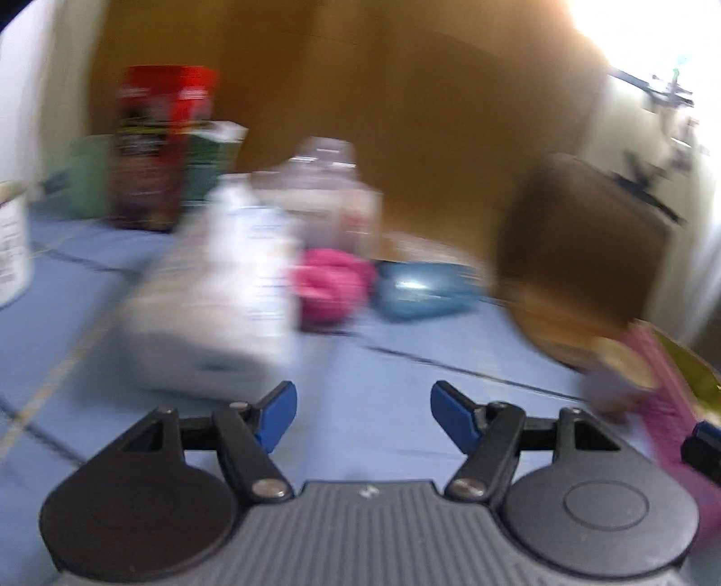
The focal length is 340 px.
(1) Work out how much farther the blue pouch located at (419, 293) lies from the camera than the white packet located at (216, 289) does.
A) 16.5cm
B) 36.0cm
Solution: A
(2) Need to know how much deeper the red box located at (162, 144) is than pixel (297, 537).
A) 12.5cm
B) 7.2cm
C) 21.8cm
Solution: C
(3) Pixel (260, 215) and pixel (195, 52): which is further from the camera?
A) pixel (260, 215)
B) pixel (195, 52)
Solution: B
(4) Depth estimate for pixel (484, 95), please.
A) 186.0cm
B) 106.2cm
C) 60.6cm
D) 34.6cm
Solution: D
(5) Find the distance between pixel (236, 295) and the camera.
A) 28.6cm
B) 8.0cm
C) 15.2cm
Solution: C
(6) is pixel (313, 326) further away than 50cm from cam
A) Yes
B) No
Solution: B
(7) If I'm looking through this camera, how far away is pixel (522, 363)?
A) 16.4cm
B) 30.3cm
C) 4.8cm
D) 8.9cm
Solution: B
